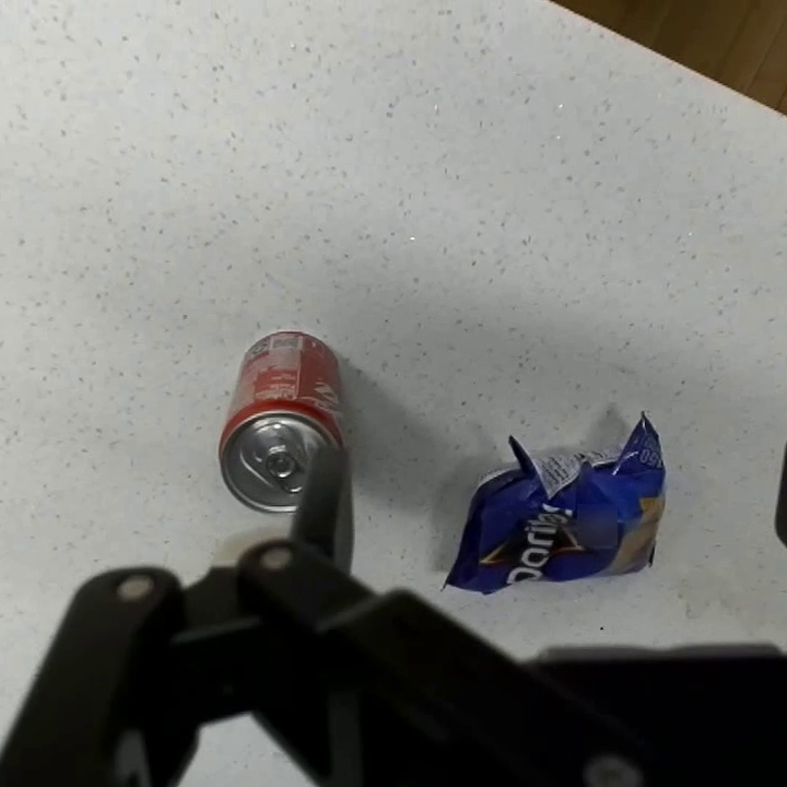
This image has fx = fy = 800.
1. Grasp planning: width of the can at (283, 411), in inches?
2.1 in.
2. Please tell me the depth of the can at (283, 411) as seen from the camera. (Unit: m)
0.350 m.
